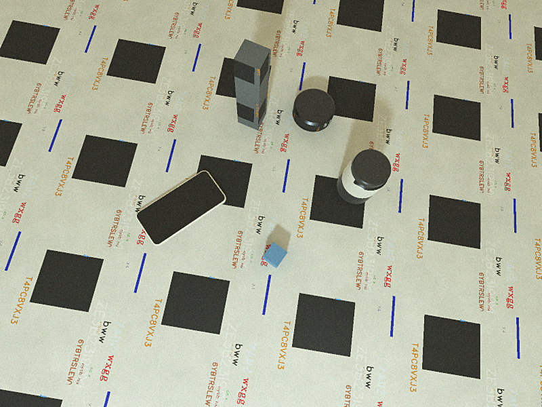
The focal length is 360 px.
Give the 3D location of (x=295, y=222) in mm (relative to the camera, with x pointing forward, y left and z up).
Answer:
(690, -47, -36)

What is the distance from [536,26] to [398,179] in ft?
1.784

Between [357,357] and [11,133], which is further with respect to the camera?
[11,133]

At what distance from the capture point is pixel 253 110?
66.8 centimetres

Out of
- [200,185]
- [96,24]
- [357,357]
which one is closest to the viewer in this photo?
[357,357]

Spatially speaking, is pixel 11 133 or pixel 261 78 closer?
pixel 261 78

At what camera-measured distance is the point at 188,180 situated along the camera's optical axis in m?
0.693

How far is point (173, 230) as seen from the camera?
66.4 centimetres

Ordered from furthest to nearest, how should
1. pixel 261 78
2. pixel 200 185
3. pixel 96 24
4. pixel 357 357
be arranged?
pixel 96 24
pixel 200 185
pixel 357 357
pixel 261 78

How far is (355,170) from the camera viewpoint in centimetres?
60.3

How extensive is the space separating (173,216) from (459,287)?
0.555 m

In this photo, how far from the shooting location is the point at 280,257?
638 millimetres

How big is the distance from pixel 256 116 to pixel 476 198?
47.4 centimetres

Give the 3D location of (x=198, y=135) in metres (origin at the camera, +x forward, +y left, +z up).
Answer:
(0.728, 0.147, 0.139)

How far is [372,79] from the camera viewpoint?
30.93 inches

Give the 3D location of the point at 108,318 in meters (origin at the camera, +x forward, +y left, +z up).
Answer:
(0.625, 0.286, -0.202)

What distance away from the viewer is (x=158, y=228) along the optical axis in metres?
0.664

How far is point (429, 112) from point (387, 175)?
26.7 cm

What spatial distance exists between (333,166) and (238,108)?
22.2 centimetres

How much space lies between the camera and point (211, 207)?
0.680m

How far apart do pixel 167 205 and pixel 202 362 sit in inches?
11.39

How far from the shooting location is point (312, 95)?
727mm

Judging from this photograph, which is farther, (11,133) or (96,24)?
(96,24)
